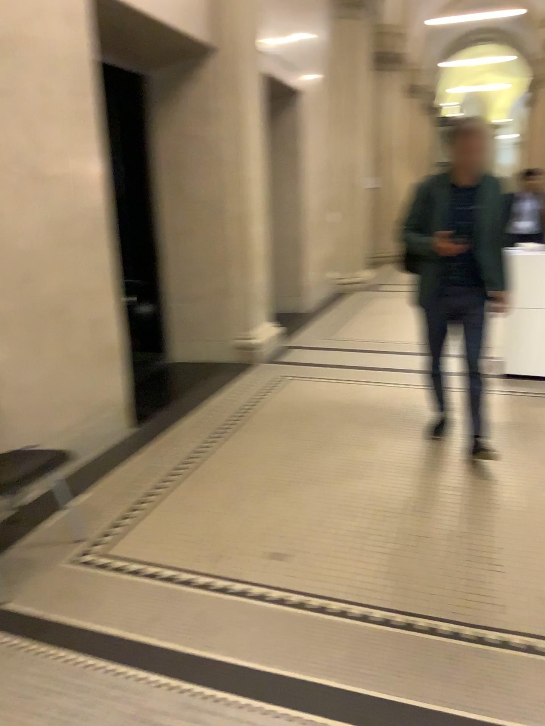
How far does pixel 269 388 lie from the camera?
192 inches

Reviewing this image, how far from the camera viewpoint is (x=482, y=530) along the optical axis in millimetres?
2762

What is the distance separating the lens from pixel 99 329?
12.0 ft

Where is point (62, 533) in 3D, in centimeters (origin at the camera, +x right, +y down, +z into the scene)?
(-99, 81, 285)

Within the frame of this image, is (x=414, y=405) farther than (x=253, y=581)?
Yes

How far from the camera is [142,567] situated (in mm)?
2547

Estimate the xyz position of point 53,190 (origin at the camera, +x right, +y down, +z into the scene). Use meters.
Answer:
(-1.25, -0.97, 3.45)

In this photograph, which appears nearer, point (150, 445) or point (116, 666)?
point (116, 666)

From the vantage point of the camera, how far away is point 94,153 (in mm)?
3475

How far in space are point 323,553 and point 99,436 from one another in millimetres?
1728

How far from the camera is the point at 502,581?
239 cm

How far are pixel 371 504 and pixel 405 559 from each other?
1.60 ft

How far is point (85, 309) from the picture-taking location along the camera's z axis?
3598 millimetres

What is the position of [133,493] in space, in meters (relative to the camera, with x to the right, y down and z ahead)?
(-0.74, 0.70, 3.22)

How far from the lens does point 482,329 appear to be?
3.48 meters

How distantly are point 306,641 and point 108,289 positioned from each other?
2371 millimetres

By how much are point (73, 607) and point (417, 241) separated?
8.30 ft

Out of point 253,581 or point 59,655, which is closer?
point 59,655

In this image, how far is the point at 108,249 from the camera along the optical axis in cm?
363

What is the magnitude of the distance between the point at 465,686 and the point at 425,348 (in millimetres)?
2174

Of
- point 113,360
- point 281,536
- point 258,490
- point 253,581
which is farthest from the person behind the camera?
point 113,360

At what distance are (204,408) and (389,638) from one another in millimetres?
2613

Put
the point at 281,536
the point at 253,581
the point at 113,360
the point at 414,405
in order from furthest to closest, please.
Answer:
the point at 414,405 → the point at 113,360 → the point at 281,536 → the point at 253,581
